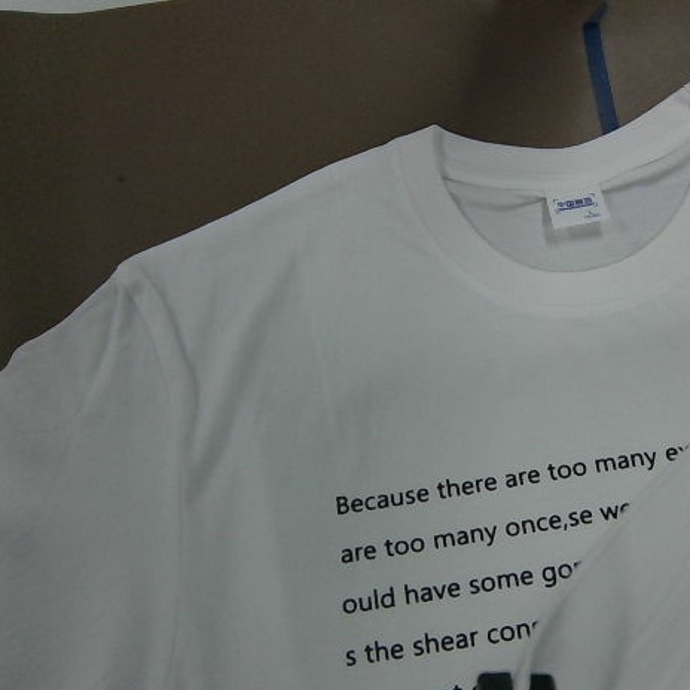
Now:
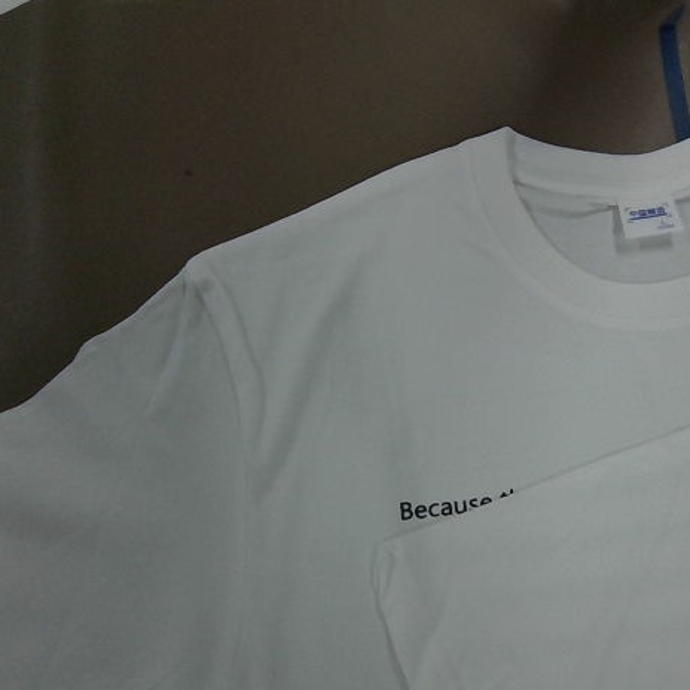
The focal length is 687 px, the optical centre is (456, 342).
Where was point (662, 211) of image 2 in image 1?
[589, 201]
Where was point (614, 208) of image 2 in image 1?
[543, 200]
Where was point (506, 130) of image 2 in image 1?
[434, 128]
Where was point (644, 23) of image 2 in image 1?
[569, 20]
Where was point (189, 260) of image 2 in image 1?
[120, 264]
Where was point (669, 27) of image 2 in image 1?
[593, 24]
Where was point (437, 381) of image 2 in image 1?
[370, 375]
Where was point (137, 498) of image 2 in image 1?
[69, 502]
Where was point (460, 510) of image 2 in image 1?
[393, 502]
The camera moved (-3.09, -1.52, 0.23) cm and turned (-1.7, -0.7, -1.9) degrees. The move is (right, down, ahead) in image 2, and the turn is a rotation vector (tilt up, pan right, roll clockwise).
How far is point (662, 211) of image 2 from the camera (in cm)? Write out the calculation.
In image 1: (589, 201)
Lens distortion: small
With the camera's turn undone = (589, 201) rotated by (1.7, 0.7, 1.9) degrees = (604, 184)
Parallax in x = 604 − 662 = -58 px
Pixels from centre = 604 − 456 = 148 px
Depth = (focal length × move right − pixels from centre × move ahead) ÷ parallax = (687 × (-3.09) − 148 × 0.23) ÷ (-58) = (-2122.83 − 34.04) ÷ (-58) = -2156.87 ÷ (-58) = 37.2 cm
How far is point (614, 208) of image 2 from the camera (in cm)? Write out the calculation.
In image 1: (543, 200)
Lens distortion: small
With the camera's turn undone = (543, 200) rotated by (1.7, 0.7, 1.9) degrees = (557, 181)
Parallax in x = 557 − 614 = -57 px
Pixels from centre = 557 − 456 = 101 px
Depth = (focal length × move right − pixels from centre × move ahead) ÷ parallax = (687 × (-3.09) − 101 × 0.23) ÷ (-57) = (-2122.83 − 23.23) ÷ (-57) = -2146.06 ÷ (-57) = 37.7 cm
